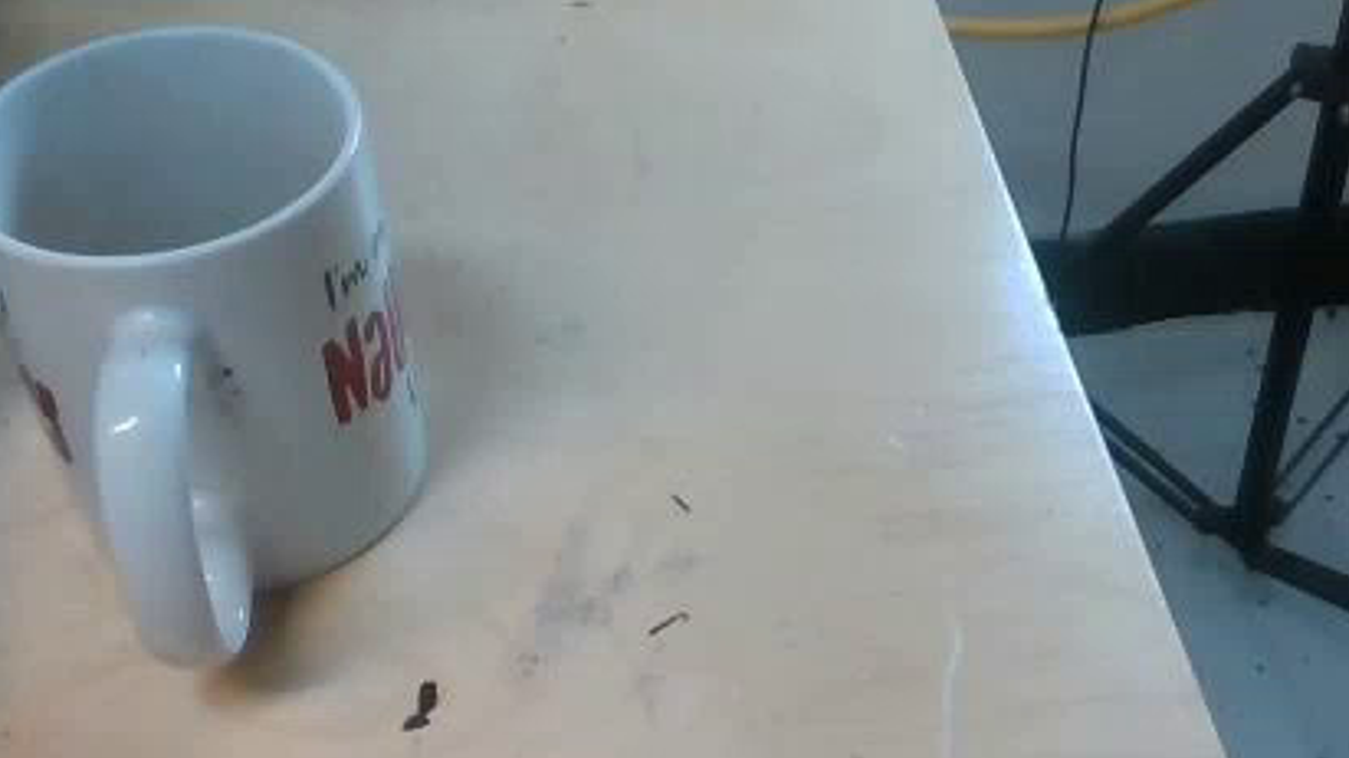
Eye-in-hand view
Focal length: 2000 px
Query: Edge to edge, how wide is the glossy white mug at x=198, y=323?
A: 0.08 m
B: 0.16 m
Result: A
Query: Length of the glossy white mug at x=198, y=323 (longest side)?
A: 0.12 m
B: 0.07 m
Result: A
